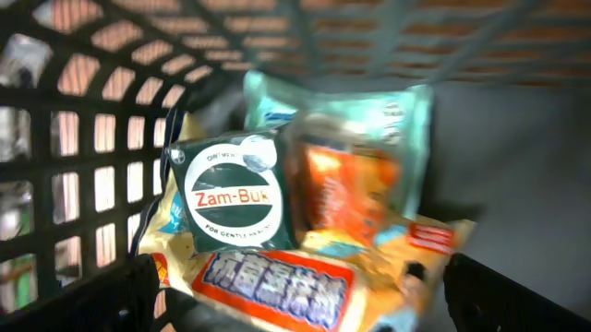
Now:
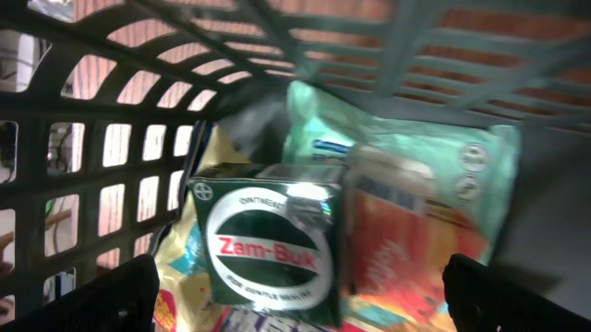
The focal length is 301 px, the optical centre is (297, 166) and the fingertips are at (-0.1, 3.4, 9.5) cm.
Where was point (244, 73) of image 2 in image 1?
[205, 68]
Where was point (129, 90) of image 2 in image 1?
[111, 85]
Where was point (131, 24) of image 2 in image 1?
[106, 27]
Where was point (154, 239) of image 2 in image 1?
[144, 216]
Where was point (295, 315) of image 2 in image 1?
[261, 247]
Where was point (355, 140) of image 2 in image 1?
[298, 108]
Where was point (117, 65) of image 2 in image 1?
[99, 63]
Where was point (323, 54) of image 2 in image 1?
[258, 41]
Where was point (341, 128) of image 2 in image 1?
[286, 102]
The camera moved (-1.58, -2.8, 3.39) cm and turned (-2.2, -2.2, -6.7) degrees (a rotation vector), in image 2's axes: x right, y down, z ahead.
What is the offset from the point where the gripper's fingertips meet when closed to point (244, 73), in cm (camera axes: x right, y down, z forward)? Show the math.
In image 1: (205, 68)
Lens distortion: small
With the camera's turn undone = (205, 68) rotated by (2.2, 2.2, 6.7) degrees = (229, 47)
Parallax in y = 47 - 73 = -26 px
Pixels from centre = 47 - 166 = -119 px
Depth = (focal length * move down - pixels from centre * move ahead) / parallax = (301 * (-2.8) - (-119) * 3.39) / (-26) = (-842.8 - (-403.41)) / (-26) = -439.39 / (-26) = 16.9 cm
Right of the camera = (x - centre x) * depth / focal length = (244 - 297) * 16.9 / 301 = -3.0 cm
Down from the camera = (y - centre y) * depth / focal length = (73 - 166) * 16.9 / 301 = -5.2 cm
Offset = (right, down, depth) - fingertips = (-3.0, -5.2, 16.9) - (-0.1, 3.4, 9.5) = (-2.9, -8.6, 7.4) cm
If I closed now, would that point be between the fingertips? no
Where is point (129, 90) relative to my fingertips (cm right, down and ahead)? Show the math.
In image 1: (111, 85)
Lens distortion: small
With the camera's turn undone = (111, 85) rotated by (2.2, 2.2, 6.7) degrees = (136, 54)
Parallax in y = 54 - 90 = -36 px
Pixels from centre = 54 - 166 = -112 px
Depth = (focal length * move down - pixels from centre * move ahead) / parallax = (301 * (-2.8) - (-112) * 3.39) / (-36) = (-842.8 - (-379.68)) / (-36) = -463.12 / (-36) = 12.9 cm
Right of the camera = (x - centre x) * depth / focal length = (129 - 297) * 12.9 / 301 = -7.2 cm
Down from the camera = (y - centre y) * depth / focal length = (90 - 166) * 12.9 / 301 = -3.3 cm
Offset = (right, down, depth) - fingertips = (-7.2, -3.3, 12.9) - (-0.1, 3.4, 9.5) = (-7.1, -6.7, 3.4) cm
If I closed now, would that point be between the fingertips? no
